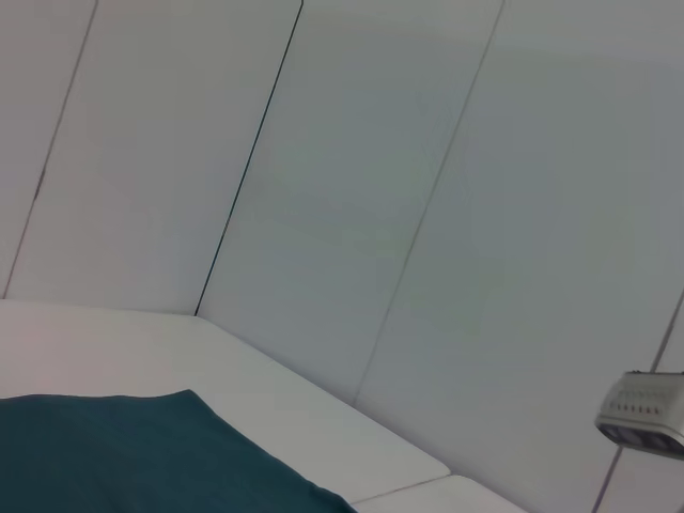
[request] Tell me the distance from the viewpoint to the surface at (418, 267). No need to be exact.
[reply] About 101 centimetres
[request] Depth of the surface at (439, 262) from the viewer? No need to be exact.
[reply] About 99 centimetres
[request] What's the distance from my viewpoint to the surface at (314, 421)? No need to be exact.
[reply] About 91 centimetres
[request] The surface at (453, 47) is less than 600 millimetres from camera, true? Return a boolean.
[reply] False
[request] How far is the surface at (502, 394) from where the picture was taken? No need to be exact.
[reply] About 91 centimetres
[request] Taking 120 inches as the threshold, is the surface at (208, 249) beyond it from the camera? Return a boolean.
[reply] False
